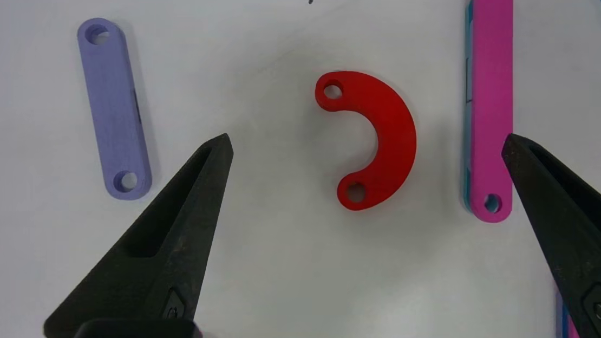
**Question:** Tell me how long the purple bar @ x=115, y=109 is, end to end. Use inches.
**Answer:** Roughly 3 inches at its longest.

**Question:** How far does the camera sit from the purple bar @ x=115, y=109 in inches?
**Answer:** Depth: 6 inches.

**Question:** distance from camera to the pink bar @ x=492, y=98 in inches?
**Answer:** It's about 7 inches away.

